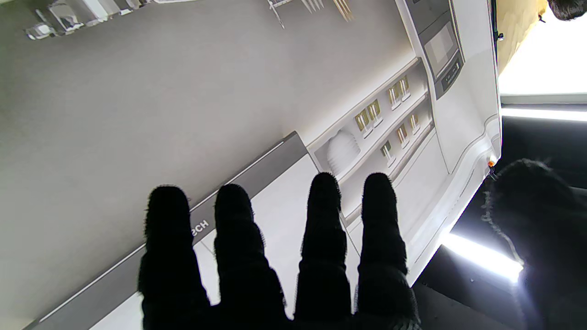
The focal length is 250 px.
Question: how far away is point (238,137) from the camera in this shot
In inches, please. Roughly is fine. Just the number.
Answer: 18

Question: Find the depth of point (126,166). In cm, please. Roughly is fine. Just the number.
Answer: 38

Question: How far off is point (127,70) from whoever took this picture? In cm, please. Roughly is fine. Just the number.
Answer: 37

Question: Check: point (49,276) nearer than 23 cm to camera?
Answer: No

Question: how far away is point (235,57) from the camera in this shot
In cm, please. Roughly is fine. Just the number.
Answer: 44

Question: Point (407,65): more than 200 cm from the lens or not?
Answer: No

